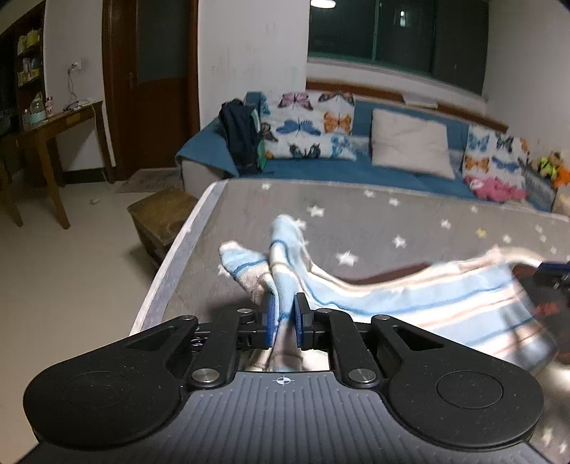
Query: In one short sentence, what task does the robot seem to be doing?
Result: It seems to be picking up or handling a striped cloth on a table.
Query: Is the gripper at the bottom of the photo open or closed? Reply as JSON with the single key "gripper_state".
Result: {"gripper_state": "closed"}
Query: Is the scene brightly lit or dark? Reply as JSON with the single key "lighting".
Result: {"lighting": "brightly lit"}
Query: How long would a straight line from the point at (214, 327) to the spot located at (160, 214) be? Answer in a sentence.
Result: As the crow flies, the point at (214, 327) to the spot located at (160, 214) is 0.95 metres.
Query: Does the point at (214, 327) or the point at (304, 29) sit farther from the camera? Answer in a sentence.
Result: Given the point at (214, 327) and the point at (304, 29), the farther one from the lens is the point at (304, 29).
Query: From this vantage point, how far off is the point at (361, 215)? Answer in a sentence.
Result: From the look of it, the point at (361, 215) is 0.45 metres from the camera.
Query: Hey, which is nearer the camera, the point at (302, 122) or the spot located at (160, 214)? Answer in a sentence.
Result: Of the spot located at (160, 214) and the point at (302, 122), the one nearer the lens is the spot located at (160, 214).
